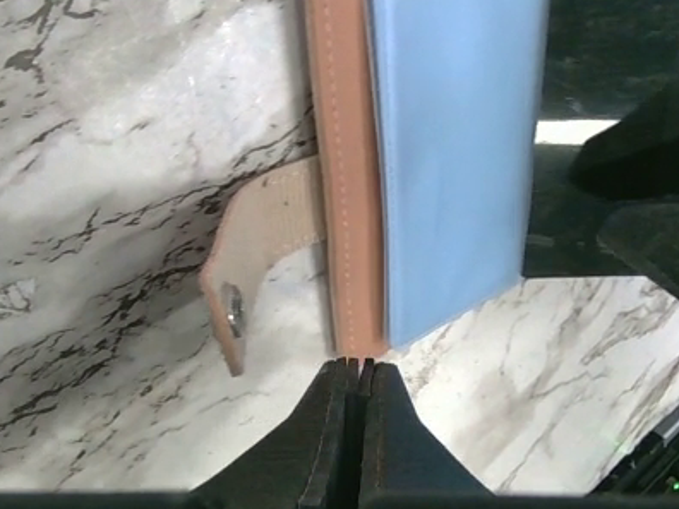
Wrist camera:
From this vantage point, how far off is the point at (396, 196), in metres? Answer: The depth is 0.159 m.
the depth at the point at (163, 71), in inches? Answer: Somewhere near 5.0 in.
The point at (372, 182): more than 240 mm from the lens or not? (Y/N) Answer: N.
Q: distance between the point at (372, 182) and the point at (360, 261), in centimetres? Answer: 2.0 cm or so.
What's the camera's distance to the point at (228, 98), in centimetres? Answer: Around 13.7 cm.
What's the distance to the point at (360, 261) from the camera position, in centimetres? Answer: Roughly 16.5 cm.
